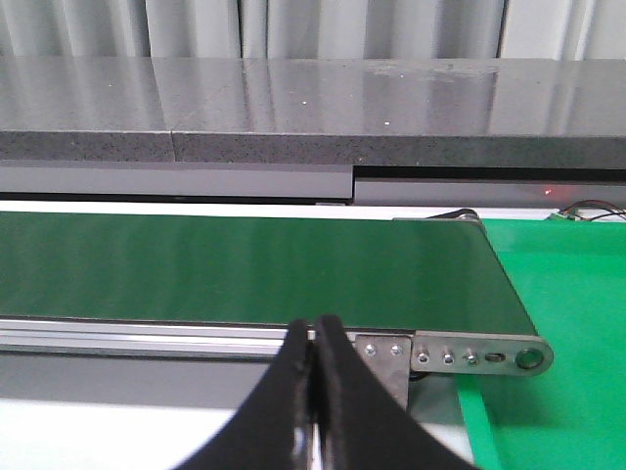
The camera is separated from pixel (463, 448) by 0.302 m.
A straight line from pixel (463, 448) to pixel (538, 62) would be 0.969 m long.
Taking pixel (527, 352) as the reference, pixel (335, 292) is farther away by 0.044 m.
Of pixel (320, 432) and pixel (303, 300), the one with the larger depth is pixel (303, 300).
The photo places pixel (538, 62) at a depth of 1.042 m.
Pixel (80, 360) lies at roughly 0.374 m from the camera.
The vector from pixel (303, 300) to pixel (320, 432) has a length of 0.230 m.
